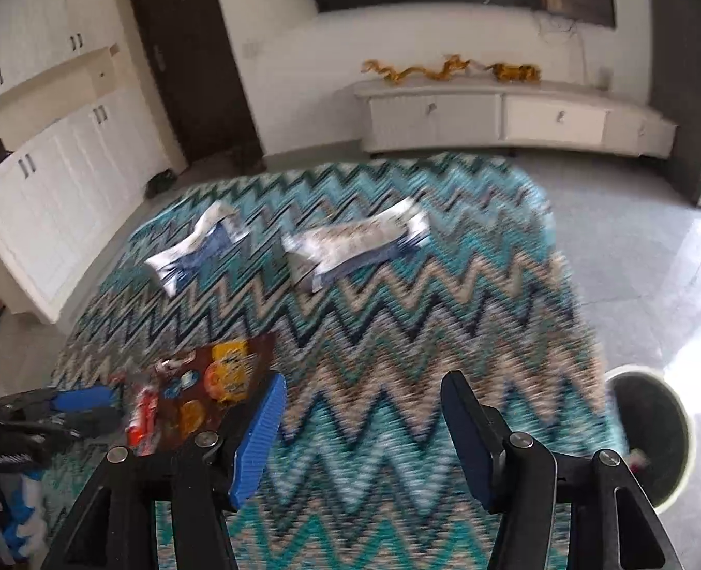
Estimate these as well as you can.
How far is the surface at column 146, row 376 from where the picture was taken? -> around 25.0cm
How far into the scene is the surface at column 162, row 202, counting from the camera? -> around 190.8cm
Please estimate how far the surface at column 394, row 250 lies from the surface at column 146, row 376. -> around 26.5cm
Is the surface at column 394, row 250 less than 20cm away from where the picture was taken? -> nope
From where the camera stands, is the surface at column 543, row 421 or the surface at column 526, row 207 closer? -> the surface at column 543, row 421
